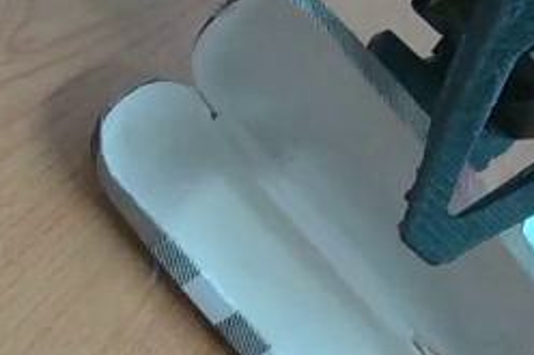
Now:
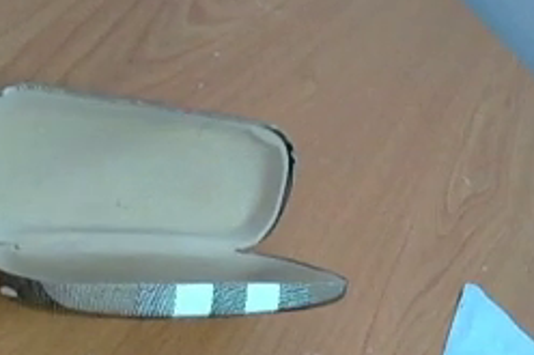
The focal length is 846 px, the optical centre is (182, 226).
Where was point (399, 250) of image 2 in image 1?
hidden
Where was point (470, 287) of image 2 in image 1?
out of view
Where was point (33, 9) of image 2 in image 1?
out of view
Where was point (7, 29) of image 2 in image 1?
out of view
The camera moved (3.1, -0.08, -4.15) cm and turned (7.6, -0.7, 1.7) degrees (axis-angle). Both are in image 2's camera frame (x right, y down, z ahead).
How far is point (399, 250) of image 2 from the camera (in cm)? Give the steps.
In image 1: hidden, so can't triangulate
Estimated depth ≈ 47.7 cm
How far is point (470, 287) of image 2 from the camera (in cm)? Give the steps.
In image 1: out of view, so can't triangulate
Estimated depth ≈ 49.5 cm
